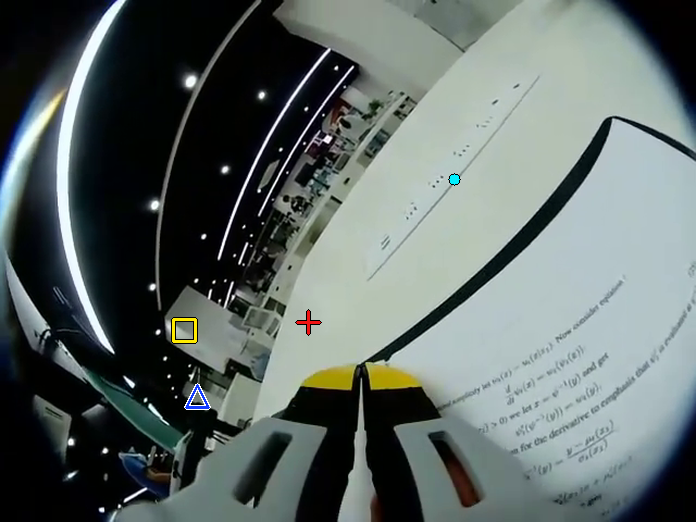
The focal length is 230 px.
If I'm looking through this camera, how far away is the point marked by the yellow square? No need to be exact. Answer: 324 centimetres
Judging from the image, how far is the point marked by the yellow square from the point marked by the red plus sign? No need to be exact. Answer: 436 centimetres
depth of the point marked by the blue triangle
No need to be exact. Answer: 381 centimetres
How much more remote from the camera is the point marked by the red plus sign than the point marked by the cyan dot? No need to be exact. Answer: 19 centimetres
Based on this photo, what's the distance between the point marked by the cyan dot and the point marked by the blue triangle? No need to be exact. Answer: 616 centimetres
